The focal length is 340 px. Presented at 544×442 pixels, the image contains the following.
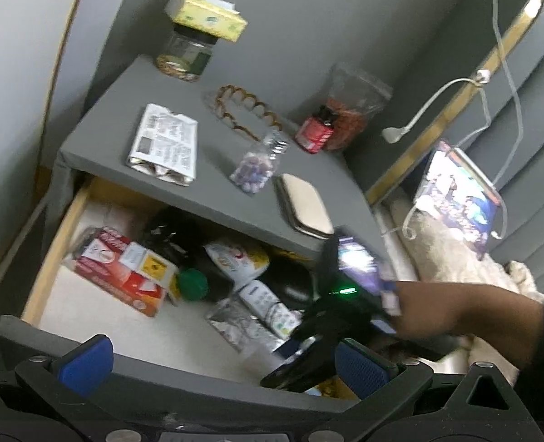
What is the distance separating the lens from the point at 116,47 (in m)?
0.593

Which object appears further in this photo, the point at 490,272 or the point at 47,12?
the point at 490,272

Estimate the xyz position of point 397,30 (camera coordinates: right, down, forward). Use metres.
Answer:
(0.287, -0.425, 0.619)

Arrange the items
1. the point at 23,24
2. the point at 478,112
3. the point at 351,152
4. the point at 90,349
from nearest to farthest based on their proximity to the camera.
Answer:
the point at 90,349 < the point at 23,24 < the point at 478,112 < the point at 351,152

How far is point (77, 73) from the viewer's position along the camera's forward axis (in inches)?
20.97

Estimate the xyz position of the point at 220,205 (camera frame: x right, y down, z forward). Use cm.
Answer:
(-5.6, -1.7, 36.9)

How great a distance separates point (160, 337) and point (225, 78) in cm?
54.8

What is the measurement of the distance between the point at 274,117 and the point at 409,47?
36.9 centimetres

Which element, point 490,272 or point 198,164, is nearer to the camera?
point 198,164

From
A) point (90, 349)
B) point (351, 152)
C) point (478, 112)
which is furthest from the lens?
point (351, 152)

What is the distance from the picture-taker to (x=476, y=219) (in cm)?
65.8

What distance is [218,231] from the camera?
1.523 feet

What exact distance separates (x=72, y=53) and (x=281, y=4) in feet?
1.355

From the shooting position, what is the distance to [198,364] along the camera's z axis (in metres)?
0.365

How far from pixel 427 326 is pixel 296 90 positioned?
0.585m

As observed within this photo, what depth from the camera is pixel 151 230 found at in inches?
16.38

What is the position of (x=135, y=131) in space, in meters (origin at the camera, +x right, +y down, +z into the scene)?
(-0.163, -0.113, 0.374)

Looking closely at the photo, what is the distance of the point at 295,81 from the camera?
0.691 meters

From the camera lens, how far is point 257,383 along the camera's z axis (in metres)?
0.390

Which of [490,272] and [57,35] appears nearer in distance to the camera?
[57,35]

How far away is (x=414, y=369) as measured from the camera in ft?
0.276

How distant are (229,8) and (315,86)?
0.841 ft

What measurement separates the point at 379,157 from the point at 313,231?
0.310 m
